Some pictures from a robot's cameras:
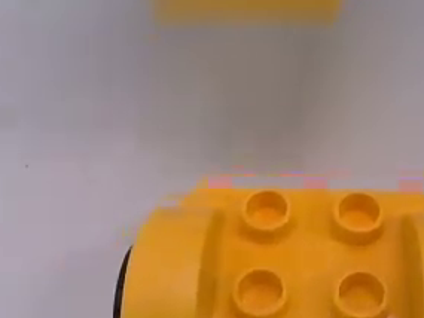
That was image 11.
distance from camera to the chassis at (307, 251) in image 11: 9.7 cm
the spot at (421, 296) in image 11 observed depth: 8.1 cm
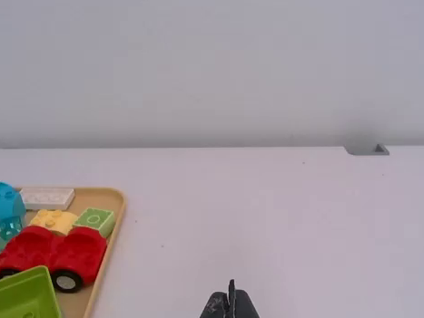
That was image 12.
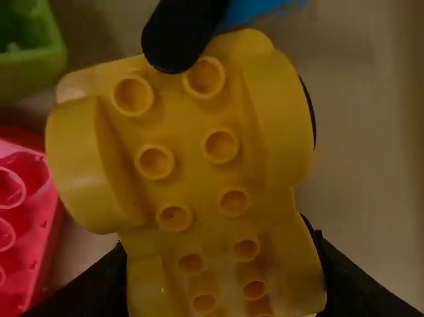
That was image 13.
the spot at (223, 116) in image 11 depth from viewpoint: 15.1 cm
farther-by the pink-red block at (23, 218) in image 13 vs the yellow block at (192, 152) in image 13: 2.3 cm
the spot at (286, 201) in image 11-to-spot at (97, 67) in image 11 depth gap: 6.8 cm
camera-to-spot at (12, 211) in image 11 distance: 14.0 cm
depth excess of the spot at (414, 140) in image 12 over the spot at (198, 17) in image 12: 9.0 cm
